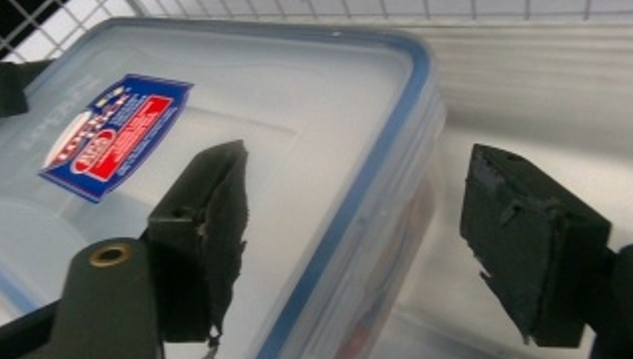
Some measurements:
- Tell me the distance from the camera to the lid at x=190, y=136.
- Depth: 155 mm.
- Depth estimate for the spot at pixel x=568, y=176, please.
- That's 162 mm.
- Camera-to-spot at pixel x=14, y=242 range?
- It's about 154 mm away.
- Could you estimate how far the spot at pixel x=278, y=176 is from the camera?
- Approximately 117 mm.
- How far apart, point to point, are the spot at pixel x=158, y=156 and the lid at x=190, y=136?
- The distance is about 13 mm.
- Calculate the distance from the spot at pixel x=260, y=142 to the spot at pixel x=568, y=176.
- Around 114 mm.
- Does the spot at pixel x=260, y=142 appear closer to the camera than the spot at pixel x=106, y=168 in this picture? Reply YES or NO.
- YES
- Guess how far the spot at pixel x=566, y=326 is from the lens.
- Around 75 mm.
